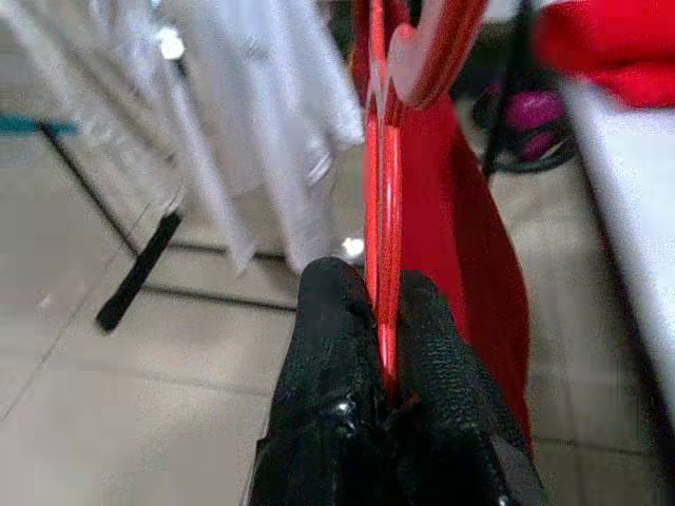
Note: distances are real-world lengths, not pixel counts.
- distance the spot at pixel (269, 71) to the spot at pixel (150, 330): 716 millimetres
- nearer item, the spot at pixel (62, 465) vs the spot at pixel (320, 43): the spot at pixel (320, 43)
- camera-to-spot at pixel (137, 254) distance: 1076 millimetres
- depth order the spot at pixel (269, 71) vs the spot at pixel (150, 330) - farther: the spot at pixel (150, 330)
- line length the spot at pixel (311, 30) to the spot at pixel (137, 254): 834 millimetres
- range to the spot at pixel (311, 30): 432 millimetres
